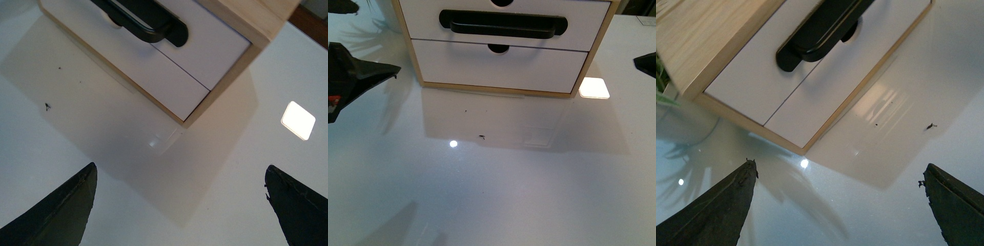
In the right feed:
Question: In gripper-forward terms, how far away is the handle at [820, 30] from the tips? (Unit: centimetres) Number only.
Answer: 13.9

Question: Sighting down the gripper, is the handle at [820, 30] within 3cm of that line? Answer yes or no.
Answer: No

